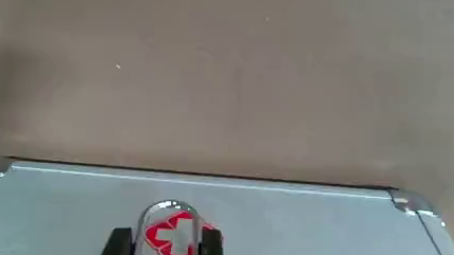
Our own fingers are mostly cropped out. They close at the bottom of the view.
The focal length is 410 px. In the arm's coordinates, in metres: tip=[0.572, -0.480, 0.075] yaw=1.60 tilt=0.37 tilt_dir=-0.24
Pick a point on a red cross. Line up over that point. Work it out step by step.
Red cross: pixel (172, 235)
Where the gripper would land: (169, 246)
Offset right in the image ≈ 0.000 m
Offset up in the image ≈ -0.001 m
Image right, in the arm's axes = (cos(yaw), sin(yaw)) = (cos(1.60), sin(1.60)) = (-0.029, 1.000)
Image up, in the arm's axes = (-sin(yaw), cos(yaw)) = (-1.000, -0.029)
Move = offset right * image right + offset up * image up = 0.000 * (-0.029, 1.000) + (-0.001) * (-1.000, -0.029) = (0.001, 0.000) m
New position = tip + move = (0.572, -0.480) + (0.001, 0.000) = (0.573, -0.480) m
Distance to move = sqrt(0.001^2 + 0.000^2) = 0.001 m
Lined up before the move (within 0.02 m)? 0.001 < 0.02, so yes
